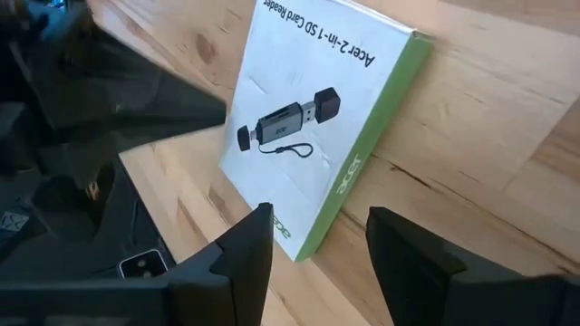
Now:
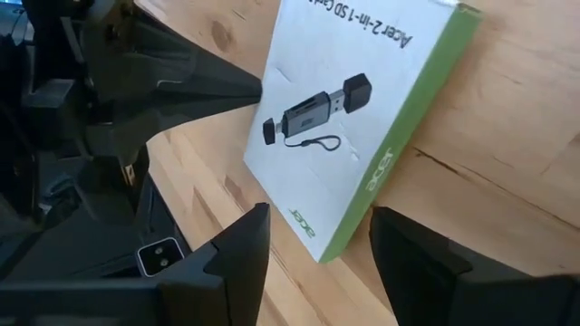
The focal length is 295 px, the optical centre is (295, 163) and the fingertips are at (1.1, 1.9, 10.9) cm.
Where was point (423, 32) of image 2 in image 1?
[384, 54]
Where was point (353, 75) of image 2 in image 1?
[323, 89]
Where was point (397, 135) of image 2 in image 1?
[364, 143]
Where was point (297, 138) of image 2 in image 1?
[271, 145]
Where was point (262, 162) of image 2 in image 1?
[238, 168]
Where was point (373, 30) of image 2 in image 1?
[341, 49]
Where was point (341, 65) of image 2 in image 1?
[311, 78]
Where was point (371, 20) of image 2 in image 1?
[338, 39]
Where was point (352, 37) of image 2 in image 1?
[320, 54]
